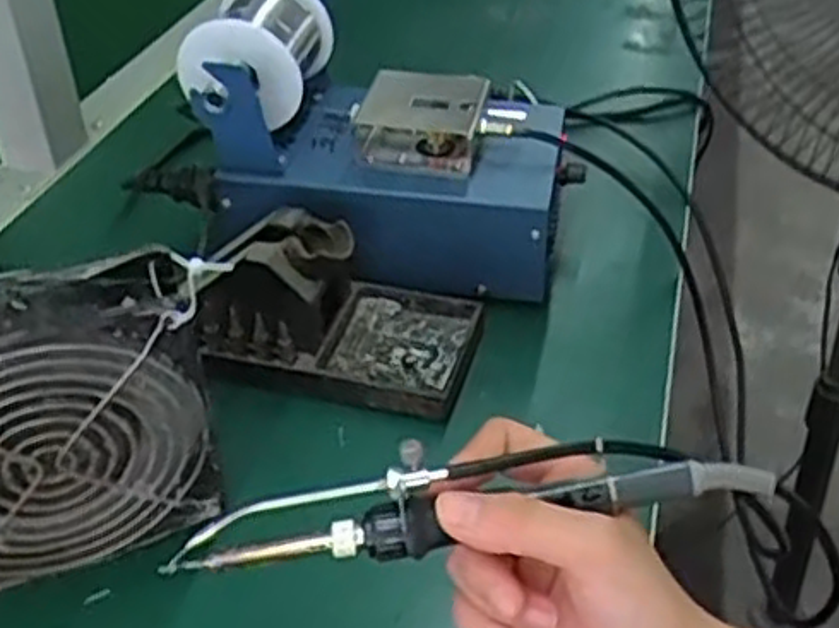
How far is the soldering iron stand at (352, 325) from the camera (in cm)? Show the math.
Edge pixels: (209, 282), (471, 363)
Real size across the view ≈ 13.7 cm
Apparent size = √((471 − 209)² + (363 − 282)²) = 274 px
Focal length ≈ 1010 px
Distance = focal length × real size / apparent size = 1010 × 13.7 / 274 = 50.5 cm
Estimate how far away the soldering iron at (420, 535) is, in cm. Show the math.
Edge pixels: (160, 566), (777, 477)
Real size across the view ≈ 21.9 cm
Apparent size = √((777 − 160)² + (566 − 477)²) = 623 px
Distance = focal length × real size / apparent size = 1010 × 21.9 / 623 = 35.5 cm
